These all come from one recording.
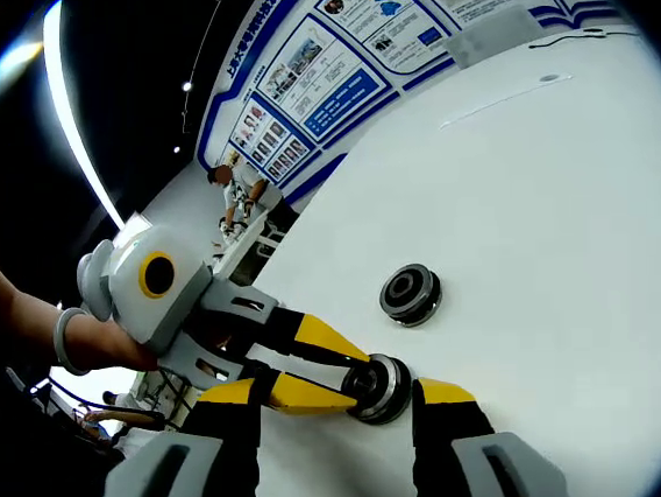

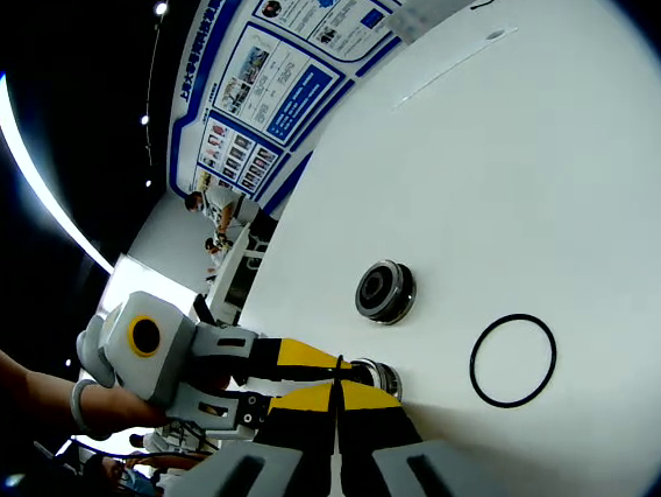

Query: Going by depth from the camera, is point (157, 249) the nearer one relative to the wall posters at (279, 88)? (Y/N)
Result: N
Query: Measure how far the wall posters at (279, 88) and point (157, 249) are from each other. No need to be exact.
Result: 132 inches
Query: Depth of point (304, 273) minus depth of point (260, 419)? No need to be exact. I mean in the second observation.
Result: 9 inches
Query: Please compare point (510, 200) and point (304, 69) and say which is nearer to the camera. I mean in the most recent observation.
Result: point (510, 200)
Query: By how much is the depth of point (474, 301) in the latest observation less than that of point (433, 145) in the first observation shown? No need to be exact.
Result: 9 inches
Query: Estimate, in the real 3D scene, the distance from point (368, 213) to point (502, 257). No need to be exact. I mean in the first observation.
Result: 9 inches
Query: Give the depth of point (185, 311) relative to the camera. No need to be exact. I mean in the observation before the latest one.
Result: 6 inches
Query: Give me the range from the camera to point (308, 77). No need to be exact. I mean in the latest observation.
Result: 74 inches
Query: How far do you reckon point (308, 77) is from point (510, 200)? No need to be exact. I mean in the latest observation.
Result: 93 inches
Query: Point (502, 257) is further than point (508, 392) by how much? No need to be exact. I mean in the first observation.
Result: 2 inches
